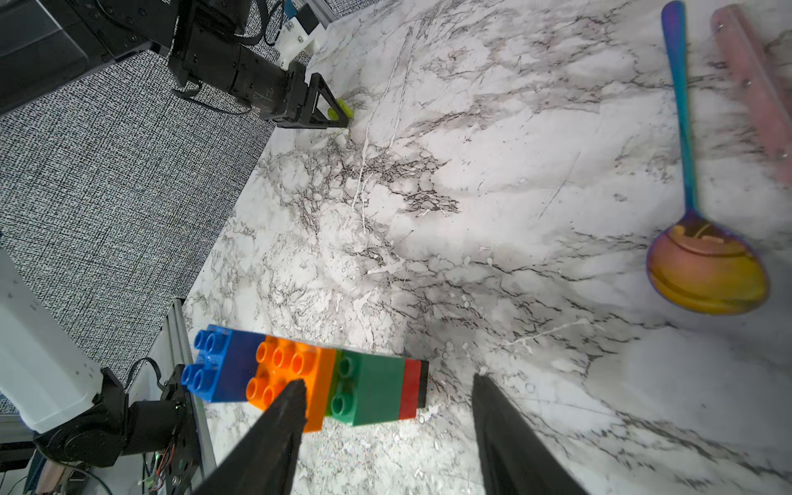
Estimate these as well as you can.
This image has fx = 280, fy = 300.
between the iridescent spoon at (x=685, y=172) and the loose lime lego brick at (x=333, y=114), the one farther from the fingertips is the loose lime lego brick.
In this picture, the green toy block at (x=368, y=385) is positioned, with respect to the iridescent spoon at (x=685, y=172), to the left.
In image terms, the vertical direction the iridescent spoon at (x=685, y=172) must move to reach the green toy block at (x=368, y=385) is down.
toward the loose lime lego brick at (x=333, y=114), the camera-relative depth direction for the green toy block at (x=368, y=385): farther
